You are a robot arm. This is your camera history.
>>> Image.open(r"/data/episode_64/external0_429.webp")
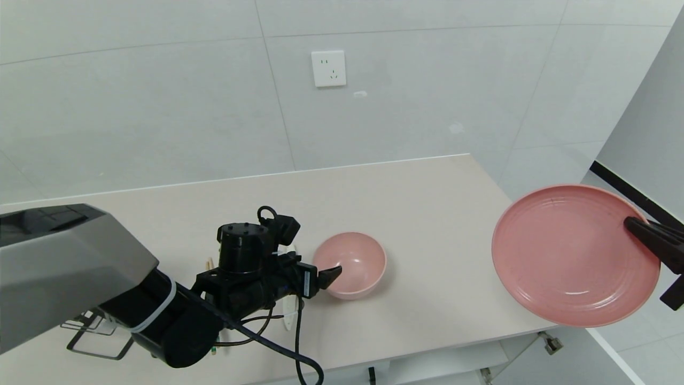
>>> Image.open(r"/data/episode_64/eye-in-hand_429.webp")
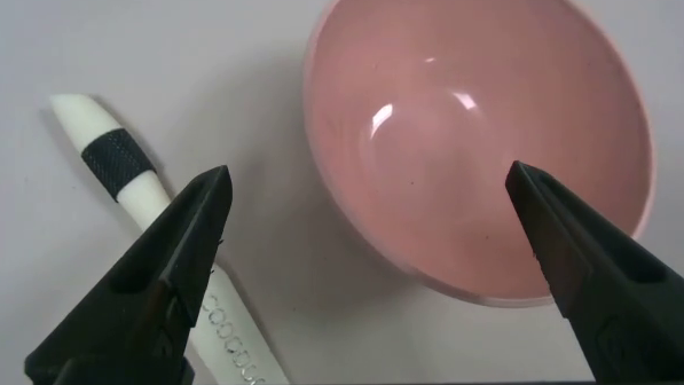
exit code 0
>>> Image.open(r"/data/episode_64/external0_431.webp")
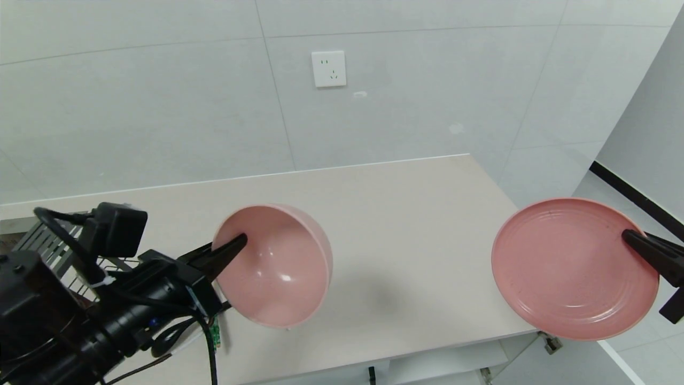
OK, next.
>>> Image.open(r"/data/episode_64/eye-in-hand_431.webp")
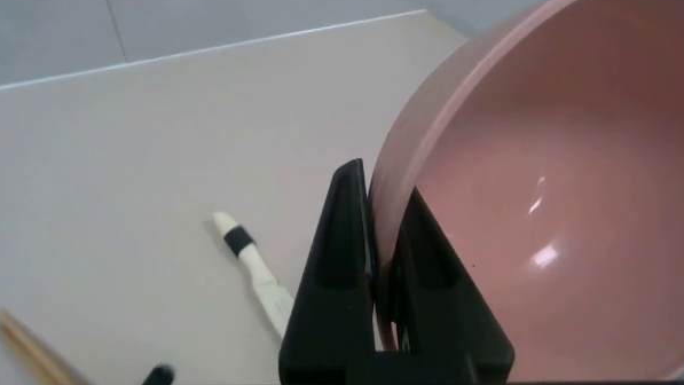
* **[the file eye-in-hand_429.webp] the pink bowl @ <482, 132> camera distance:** 220mm
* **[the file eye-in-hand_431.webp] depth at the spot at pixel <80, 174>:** 411mm
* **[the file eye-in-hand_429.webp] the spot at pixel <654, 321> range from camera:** 66mm
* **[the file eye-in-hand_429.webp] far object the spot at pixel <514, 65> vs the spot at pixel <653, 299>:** the spot at pixel <514, 65>
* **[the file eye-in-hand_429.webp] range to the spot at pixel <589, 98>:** 183mm
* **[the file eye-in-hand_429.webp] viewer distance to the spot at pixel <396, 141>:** 212mm
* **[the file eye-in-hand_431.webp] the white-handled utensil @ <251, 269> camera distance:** 365mm
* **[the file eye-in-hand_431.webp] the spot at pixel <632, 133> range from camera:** 153mm
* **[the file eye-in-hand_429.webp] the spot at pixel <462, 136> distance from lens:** 222mm
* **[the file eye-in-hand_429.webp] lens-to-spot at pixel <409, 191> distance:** 205mm
